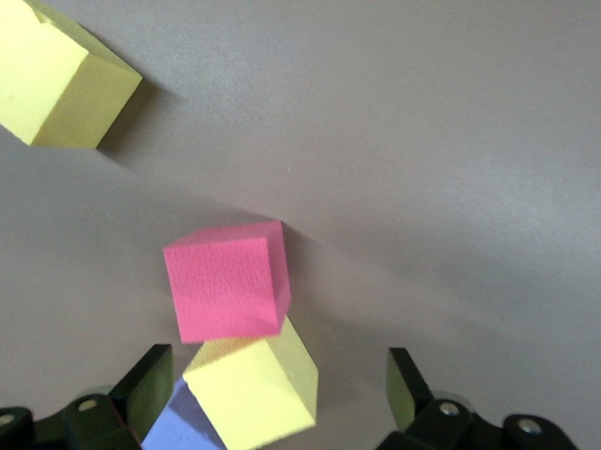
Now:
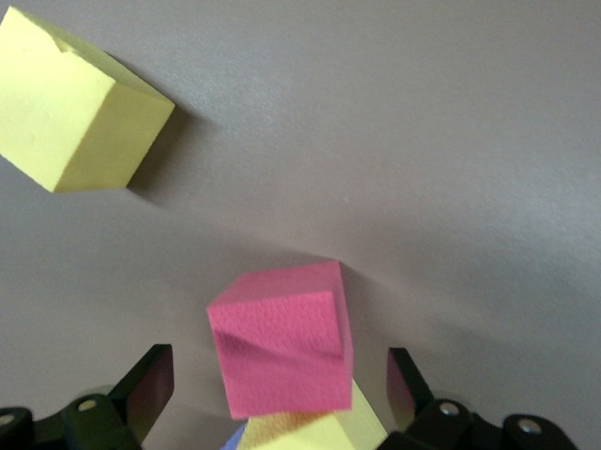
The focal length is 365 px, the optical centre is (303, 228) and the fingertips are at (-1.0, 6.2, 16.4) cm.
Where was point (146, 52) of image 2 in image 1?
[116, 28]
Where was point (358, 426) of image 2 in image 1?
[288, 354]
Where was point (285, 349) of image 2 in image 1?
[227, 284]
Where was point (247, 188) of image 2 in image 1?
[204, 155]
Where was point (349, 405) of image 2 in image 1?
[278, 332]
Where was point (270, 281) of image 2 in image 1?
[220, 233]
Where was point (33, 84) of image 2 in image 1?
[13, 49]
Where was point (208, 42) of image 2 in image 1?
[174, 23]
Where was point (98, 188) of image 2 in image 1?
[70, 147]
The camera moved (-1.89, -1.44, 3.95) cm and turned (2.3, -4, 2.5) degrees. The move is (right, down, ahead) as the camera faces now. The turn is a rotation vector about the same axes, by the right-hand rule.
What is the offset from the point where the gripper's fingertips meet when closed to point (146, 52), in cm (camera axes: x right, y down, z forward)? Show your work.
Match in image 1: (116, 28)
Lens distortion: small
Without the rotation = (116, 28) rotated by (-2.3, 4, -2.5) degrees = (143, 60)
Parallax in y = 60 - 52 = 8 px, too small to triangulate
Estimated depth ≈ 21.6 cm
Right of the camera ≈ -9.4 cm
Down from the camera ≈ -10.6 cm
Offset = (right, down, depth) - fingertips = (-9.4, -10.6, 21.6) - (-1.0, 6.2, 16.4) = (-8.4, -16.8, 5.2) cm
Would the fingertips close on that exact spot? no
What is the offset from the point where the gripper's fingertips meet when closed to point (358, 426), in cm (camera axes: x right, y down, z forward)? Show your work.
Match in image 1: (288, 354)
Lens distortion: small
Without the rotation = (288, 354) rotated by (-2.3, 4, -2.5) degrees = (319, 371)
Parallax in y = 371 - 426 = -55 px
Pixels from centre = 371 - 228 = 143 px
Depth = (focal length * move down - pixels from centre * move ahead) / parallax = (365 * (-1.44) - 143 * 3.95) / (-55) = (-525.6 - 564.85) / (-55) = -1090.45 / (-55) = 19.8 cm
Right of the camera = (x - centre x) * depth / focal length = (358 - 303) * 19.8 / 365 = 3.0 cm
Down from the camera = (y - centre y) * depth / focal length = (426 - 228) * 19.8 / 365 = 10.7 cm
Offset = (right, down, depth) - fingertips = (3.0, 10.7, 19.8) - (-1.0, 6.2, 16.4) = (4.0, 4.5, 3.4) cm
Would the fingertips close on that exact spot? no
